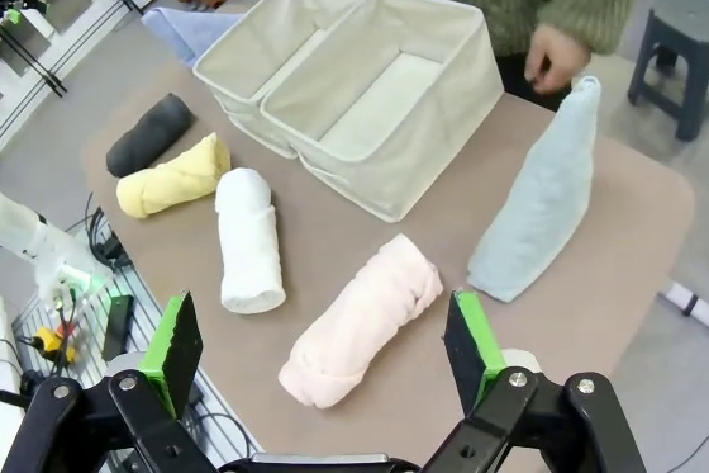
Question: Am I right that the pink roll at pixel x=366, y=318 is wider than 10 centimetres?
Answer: No

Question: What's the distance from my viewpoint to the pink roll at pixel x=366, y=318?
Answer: It's roughly 18.7 inches from the lens.

